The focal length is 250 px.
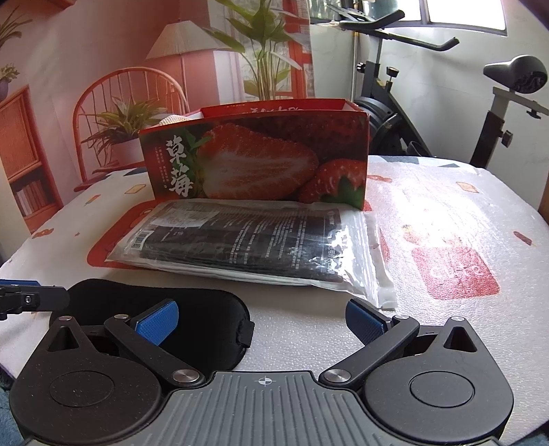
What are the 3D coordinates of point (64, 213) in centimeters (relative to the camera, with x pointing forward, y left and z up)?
(43.7, 46.8, 3.1)

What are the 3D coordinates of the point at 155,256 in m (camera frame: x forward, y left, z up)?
(0.237, 0.118, -0.032)

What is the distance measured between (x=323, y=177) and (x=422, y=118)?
115.3 cm

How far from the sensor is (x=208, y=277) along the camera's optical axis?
0.798 feet

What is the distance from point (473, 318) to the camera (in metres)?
0.166

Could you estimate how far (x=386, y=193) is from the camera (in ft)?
1.243

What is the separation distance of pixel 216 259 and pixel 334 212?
155 millimetres

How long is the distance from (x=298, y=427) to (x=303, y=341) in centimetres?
14.6

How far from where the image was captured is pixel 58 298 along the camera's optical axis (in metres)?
0.145

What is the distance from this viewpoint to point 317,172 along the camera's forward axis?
0.313 meters

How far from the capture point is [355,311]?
116 mm

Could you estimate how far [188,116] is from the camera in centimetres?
46.1

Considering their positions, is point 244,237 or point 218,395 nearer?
point 218,395

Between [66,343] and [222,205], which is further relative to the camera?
[222,205]

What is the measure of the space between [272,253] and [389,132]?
3.226 ft

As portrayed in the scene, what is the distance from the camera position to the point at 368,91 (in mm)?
1019

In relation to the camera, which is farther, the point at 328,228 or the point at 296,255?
the point at 328,228

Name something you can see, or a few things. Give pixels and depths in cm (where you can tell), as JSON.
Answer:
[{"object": "exercise bike", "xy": [498, 103]}, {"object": "mask", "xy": [205, 320], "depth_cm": 18.4}, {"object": "red strawberry box", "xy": [257, 161], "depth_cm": 31.8}]
